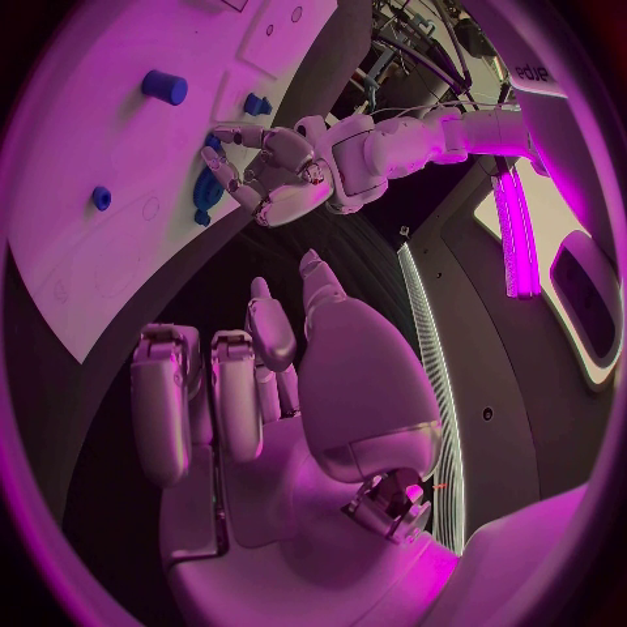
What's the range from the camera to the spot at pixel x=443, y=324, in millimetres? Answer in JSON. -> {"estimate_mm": 1610}
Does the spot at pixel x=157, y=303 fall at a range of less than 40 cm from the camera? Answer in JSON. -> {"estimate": true}
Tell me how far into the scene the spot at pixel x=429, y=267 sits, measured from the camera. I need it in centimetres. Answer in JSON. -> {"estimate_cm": 212.0}
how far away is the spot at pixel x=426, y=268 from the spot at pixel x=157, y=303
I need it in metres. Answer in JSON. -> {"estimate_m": 2.781}
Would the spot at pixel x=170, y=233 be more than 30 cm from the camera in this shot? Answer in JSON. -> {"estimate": false}
